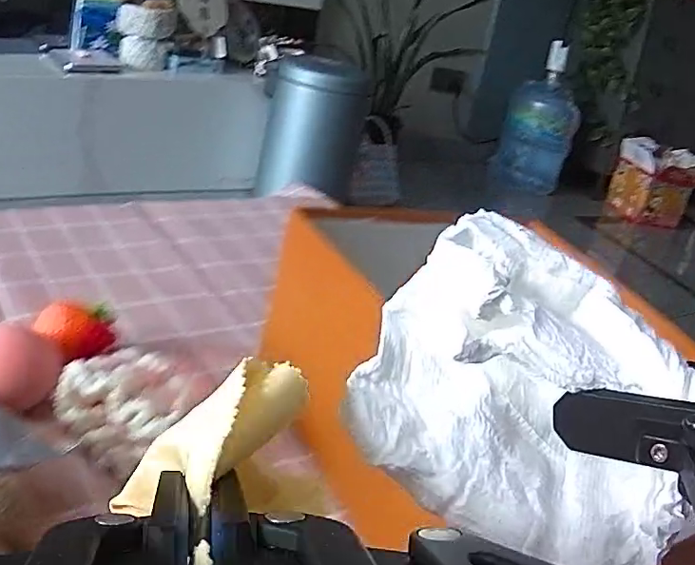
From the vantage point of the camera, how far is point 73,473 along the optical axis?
13.46 inches

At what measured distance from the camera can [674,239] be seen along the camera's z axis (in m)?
2.653

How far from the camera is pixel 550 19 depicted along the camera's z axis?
2.574 m

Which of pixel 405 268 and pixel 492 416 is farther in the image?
pixel 405 268

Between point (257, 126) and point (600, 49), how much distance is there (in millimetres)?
1539

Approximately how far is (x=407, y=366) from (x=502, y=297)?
3.2 centimetres

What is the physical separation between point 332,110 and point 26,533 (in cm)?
150.5

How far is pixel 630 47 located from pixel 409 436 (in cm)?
276.7

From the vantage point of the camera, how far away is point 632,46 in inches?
99.17

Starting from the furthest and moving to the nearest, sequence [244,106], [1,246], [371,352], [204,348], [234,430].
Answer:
[244,106], [1,246], [204,348], [371,352], [234,430]

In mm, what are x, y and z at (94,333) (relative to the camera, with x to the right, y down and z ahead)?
(-151, 30, 406)

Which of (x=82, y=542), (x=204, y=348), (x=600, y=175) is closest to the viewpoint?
(x=82, y=542)

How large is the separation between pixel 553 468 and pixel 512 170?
8.323 ft

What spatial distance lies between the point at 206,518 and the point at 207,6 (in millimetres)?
1853

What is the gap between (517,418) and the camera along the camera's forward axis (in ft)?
0.594

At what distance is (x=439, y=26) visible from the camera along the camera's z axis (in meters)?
2.339

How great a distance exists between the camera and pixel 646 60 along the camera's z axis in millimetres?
2560

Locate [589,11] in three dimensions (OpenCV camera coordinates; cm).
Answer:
(99.9, -106.0, 256.2)

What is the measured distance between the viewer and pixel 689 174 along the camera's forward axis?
269.5 cm

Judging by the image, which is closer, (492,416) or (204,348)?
(492,416)

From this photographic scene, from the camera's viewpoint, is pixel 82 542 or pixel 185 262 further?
pixel 185 262

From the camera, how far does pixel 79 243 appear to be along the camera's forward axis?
0.567 m

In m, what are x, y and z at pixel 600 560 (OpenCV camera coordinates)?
(0.069, 0.070, 0.167)
